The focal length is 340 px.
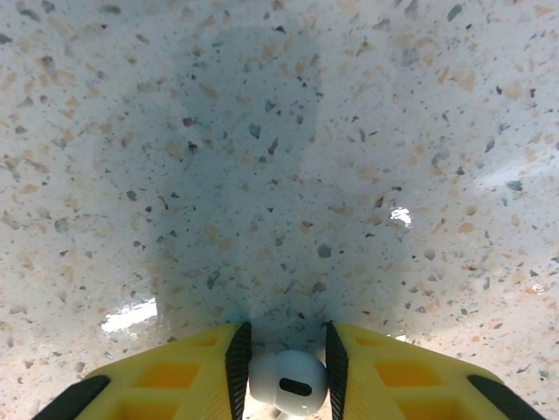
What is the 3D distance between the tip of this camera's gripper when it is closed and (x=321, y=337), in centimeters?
1.0

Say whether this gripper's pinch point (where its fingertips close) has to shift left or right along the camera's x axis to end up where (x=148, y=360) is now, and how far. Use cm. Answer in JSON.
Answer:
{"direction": "left", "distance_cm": 2.8}

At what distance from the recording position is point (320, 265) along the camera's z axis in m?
0.087

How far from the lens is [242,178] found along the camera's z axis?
7.8cm

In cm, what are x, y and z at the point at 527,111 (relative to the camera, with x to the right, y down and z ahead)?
(5.7, -2.4, 7.8)

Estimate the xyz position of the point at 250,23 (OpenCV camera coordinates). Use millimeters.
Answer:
(-6, -38, 68)

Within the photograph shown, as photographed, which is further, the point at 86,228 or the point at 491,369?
the point at 491,369

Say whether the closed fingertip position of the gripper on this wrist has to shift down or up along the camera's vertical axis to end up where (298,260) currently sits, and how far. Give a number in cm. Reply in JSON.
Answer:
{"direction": "up", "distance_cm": 2.3}

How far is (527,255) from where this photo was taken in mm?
91

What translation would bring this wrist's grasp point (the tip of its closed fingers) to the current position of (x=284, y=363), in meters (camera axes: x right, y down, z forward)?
(0.000, 0.004, -0.006)

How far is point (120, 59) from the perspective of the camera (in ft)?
0.222

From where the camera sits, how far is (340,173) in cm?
7.9

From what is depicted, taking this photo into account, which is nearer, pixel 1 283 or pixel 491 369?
pixel 1 283

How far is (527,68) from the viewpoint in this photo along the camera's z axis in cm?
7.5

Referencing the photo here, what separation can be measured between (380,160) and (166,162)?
48 mm

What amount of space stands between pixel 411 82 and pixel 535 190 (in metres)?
0.043

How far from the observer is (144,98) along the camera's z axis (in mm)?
70

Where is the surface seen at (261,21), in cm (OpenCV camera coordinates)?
(-0.4, -3.8, 6.8)

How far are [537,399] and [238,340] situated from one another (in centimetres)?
10.1

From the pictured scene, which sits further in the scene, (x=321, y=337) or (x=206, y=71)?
(x=321, y=337)

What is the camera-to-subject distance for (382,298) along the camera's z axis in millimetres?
91

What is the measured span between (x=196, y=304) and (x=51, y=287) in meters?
0.035

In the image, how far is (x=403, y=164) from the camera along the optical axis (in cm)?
8.0

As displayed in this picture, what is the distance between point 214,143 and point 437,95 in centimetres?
5.0

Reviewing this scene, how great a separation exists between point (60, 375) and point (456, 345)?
11.1 centimetres
